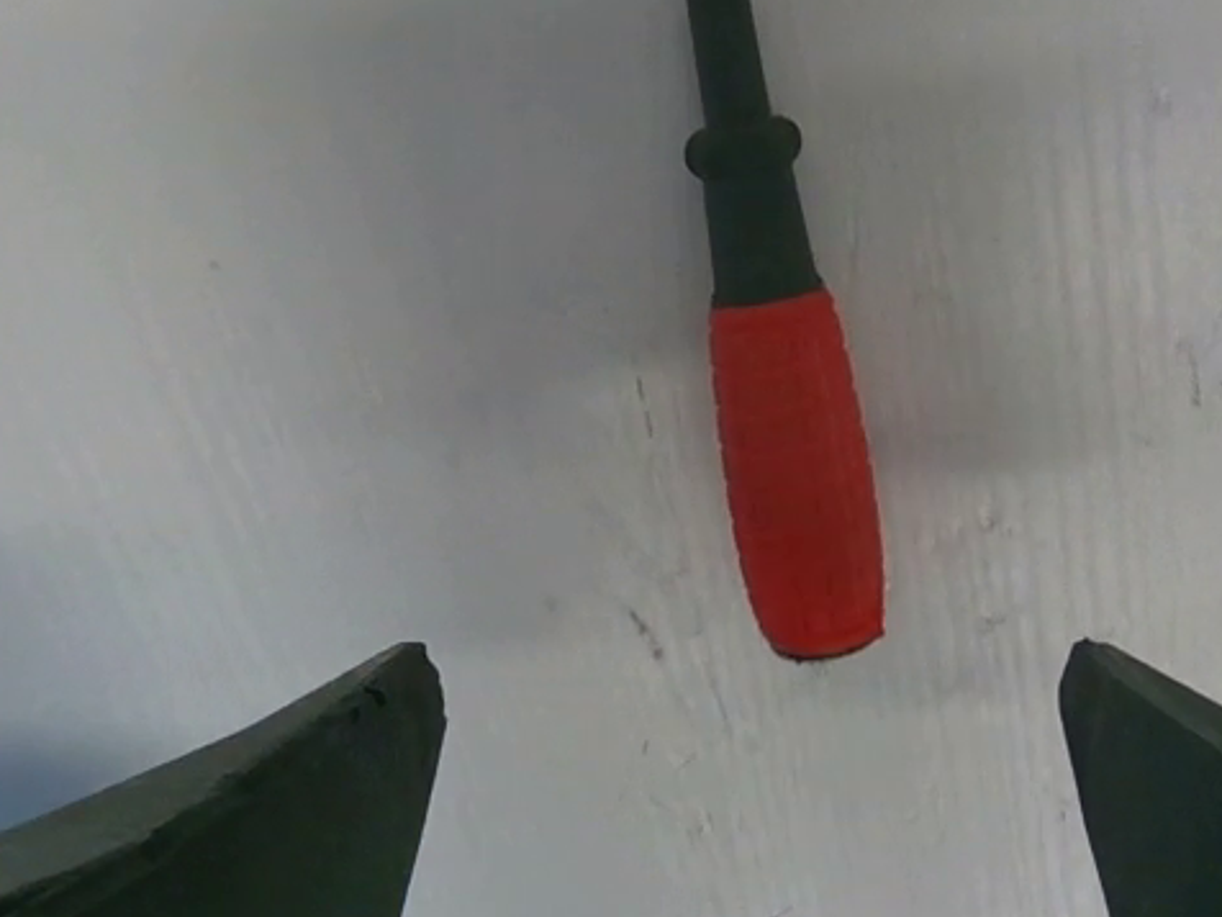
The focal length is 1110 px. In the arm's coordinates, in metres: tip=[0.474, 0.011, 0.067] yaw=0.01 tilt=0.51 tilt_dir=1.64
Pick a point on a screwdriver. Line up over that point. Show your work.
Screwdriver: at (781, 366)
Going straight down, the gripper lands at: (762, 582)
Gap right in the picture ~ 0.003 m
Gap up in the picture ~ 0.033 m
Picture right, in the arm's axes = (cos(yaw), sin(yaw)) = (cos(0.01), sin(0.01)) = (1.000, 0.010)
Picture up, in the arm's axes = (-sin(yaw), cos(yaw)) = (-0.010, 1.000)
Move = gap right * picture right + gap up * picture up = 0.003 * (1.000, 0.010) + 0.033 * (-0.010, 1.000) = (0.003, 0.033) m
Target = tip + move = (0.474, 0.011) + (0.003, 0.033) = (0.477, 0.044) m
Distance to move = sqrt(0.003**2 + 0.033**2) = 0.033 m
Lined up to begin with (within 0.02 m)? 0.033 >= 0.02, so no
